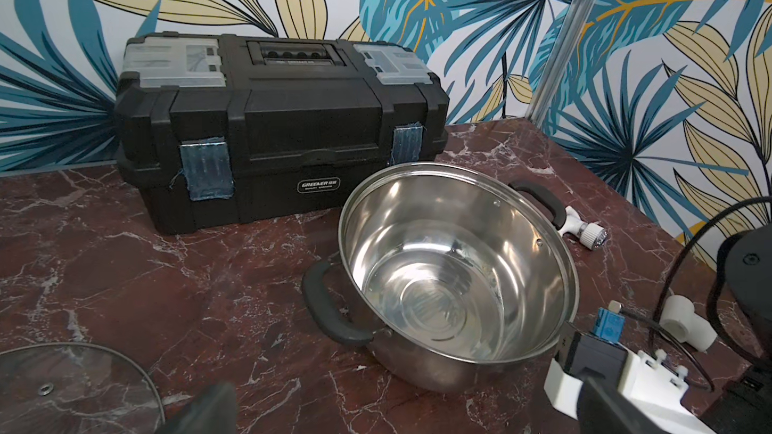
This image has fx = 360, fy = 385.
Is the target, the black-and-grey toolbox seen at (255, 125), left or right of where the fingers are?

left

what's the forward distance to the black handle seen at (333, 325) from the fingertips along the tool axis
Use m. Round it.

0.14 m

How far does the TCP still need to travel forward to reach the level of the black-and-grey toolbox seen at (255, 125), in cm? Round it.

34 cm

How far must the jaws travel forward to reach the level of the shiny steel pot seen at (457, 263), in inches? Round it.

14 in

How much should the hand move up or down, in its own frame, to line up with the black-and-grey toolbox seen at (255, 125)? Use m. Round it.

0.03 m down

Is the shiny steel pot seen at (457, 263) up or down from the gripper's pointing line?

down

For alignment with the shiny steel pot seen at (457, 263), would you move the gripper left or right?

right

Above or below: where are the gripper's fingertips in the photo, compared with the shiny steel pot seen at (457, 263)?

below

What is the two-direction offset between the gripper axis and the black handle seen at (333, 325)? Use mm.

57 mm to the left, 127 mm down

